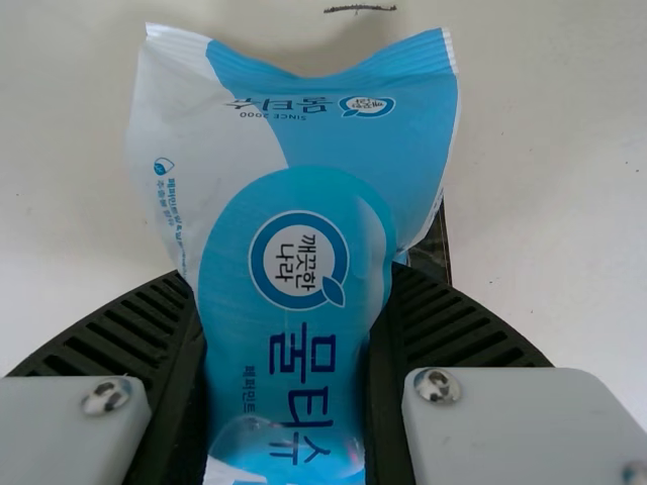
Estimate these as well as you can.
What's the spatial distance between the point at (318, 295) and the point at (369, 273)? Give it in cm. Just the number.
1.2
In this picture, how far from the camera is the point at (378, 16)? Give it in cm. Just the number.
12.3
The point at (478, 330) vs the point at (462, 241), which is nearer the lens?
point at (478, 330)
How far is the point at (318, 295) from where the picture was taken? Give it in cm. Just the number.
8.3
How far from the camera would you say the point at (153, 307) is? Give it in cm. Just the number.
9.6
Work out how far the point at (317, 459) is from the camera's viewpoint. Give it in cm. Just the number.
8.8
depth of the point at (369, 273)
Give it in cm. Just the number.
8.6
